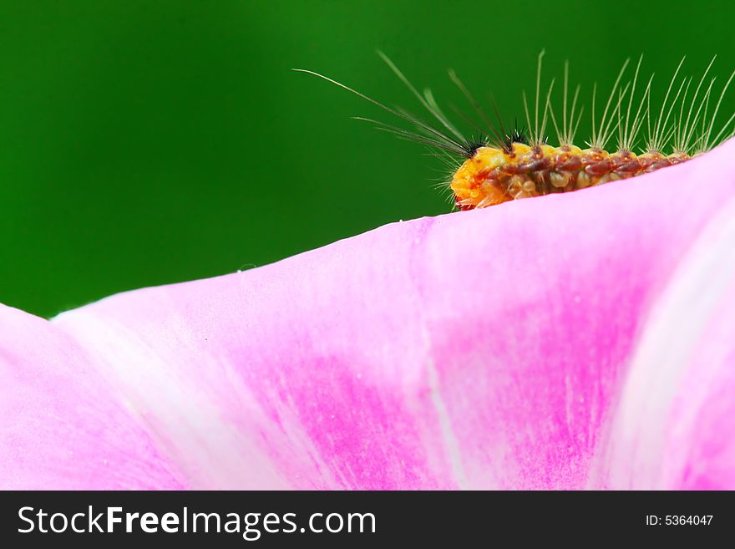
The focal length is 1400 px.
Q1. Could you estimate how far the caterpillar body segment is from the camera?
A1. 0.104 metres.

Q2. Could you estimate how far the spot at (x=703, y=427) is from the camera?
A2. 0.071 metres.

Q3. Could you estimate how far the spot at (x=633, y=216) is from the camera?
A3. 0.074 metres.

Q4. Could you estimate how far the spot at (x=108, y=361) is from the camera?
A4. 0.084 metres.

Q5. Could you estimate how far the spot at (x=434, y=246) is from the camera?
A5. 0.078 metres.

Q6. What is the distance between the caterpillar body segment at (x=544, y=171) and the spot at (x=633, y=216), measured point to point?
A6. 0.031 metres.

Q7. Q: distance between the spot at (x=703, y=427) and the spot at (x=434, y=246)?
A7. 0.018 metres.

